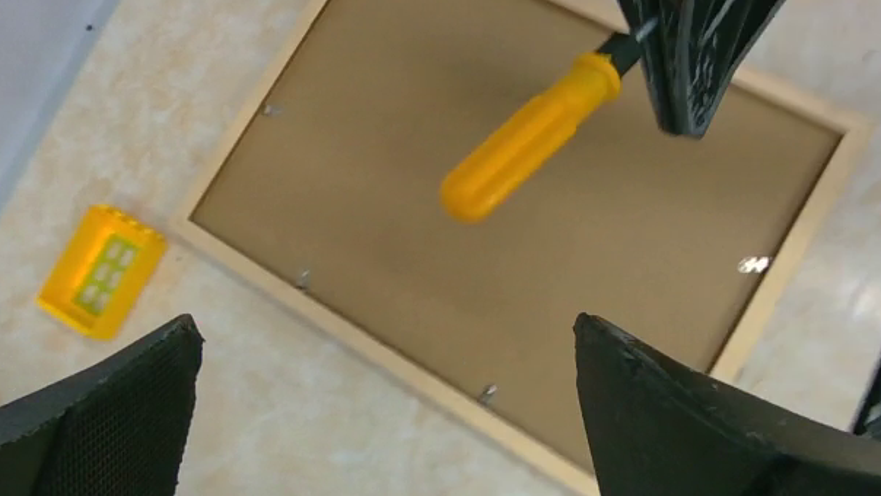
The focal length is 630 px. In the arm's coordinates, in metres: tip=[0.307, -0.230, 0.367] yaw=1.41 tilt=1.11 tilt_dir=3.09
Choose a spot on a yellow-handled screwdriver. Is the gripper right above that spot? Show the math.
Yellow-handled screwdriver: at (508, 156)
Where the gripper would land: (484, 378)
Error right in the image ≈ 0.029 m
Error up in the image ≈ 0.058 m
Image right, in the arm's axes = (cos(yaw), sin(yaw)) = (cos(1.41), sin(1.41)) = (0.160, 0.987)
Image up, in the arm's axes = (-sin(yaw), cos(yaw)) = (-0.987, 0.160)
Move = error right × image right + error up × image up = 0.029 × (0.160, 0.987) + 0.058 × (-0.987, 0.160) = (-0.053, 0.038) m
New position = tip + move = (0.307, -0.230) + (-0.053, 0.038) = (0.254, -0.192) m
Distance to move = √((-0.053)² + 0.038²) = 0.065 m
Lined up (within 0.02 m)? 0.065 ≥ 0.02, so no
